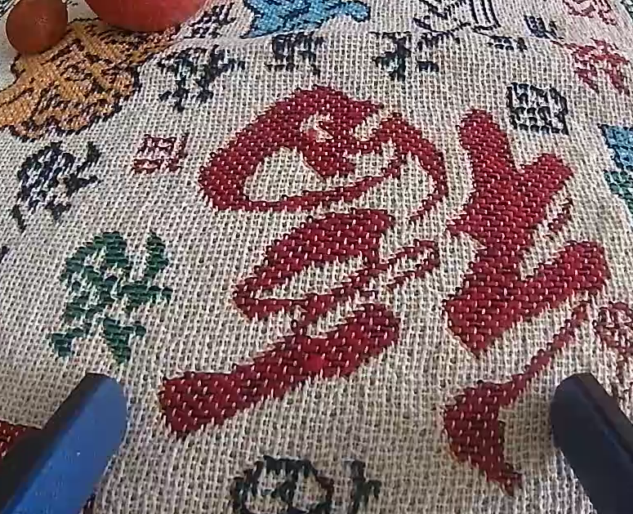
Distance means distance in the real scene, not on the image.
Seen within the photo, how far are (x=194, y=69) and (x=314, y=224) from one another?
81 millimetres

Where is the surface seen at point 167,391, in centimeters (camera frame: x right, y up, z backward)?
(-3.5, -3.2, -11.2)

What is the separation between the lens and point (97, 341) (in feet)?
0.392

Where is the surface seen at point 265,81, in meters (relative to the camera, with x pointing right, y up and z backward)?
(-0.018, 0.061, -0.168)

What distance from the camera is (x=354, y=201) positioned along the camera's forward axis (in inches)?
5.52

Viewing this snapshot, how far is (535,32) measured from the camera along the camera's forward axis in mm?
191

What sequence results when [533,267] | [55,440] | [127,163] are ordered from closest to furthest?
[55,440] < [533,267] < [127,163]

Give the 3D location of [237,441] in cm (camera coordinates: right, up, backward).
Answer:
(-1.8, -4.1, -10.5)

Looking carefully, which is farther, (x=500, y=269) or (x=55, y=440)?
(x=500, y=269)

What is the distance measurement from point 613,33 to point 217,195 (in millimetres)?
200

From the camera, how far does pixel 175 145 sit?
0.517ft

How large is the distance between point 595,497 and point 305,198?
0.106m

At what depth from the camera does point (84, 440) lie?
0.087 metres

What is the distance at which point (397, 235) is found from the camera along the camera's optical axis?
13.4cm

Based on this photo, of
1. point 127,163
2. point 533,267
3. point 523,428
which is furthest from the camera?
point 127,163

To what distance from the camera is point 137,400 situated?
0.365ft

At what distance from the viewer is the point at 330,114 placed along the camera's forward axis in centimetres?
16.2

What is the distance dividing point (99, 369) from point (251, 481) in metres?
0.047

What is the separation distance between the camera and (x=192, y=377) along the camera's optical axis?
114mm

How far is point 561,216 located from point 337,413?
3.40 inches

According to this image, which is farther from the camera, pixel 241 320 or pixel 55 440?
pixel 241 320
